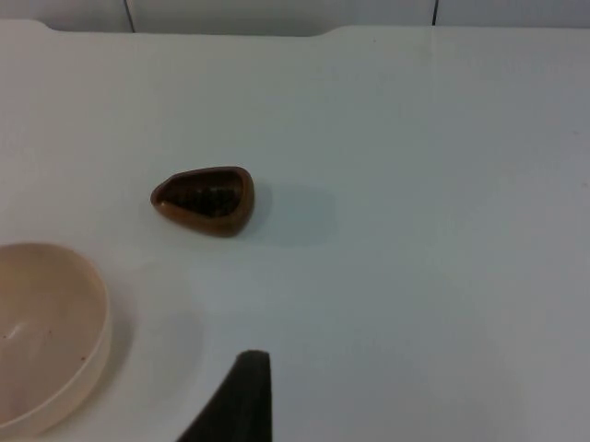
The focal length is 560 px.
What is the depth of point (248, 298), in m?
0.462
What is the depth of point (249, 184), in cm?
51.0
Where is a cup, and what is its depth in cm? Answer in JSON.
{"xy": [205, 199], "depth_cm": 51.8}
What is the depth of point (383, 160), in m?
0.564
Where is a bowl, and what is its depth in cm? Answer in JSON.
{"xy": [46, 331], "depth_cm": 44.7}
